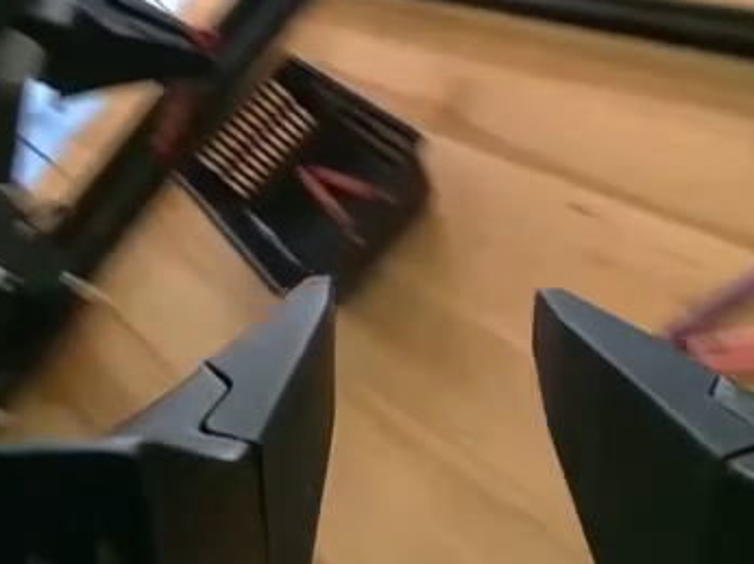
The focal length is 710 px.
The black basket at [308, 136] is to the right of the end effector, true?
No.

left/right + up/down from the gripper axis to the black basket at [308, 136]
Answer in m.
left by 0.064 / down by 0.080

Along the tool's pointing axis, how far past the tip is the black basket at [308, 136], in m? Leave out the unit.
0.377

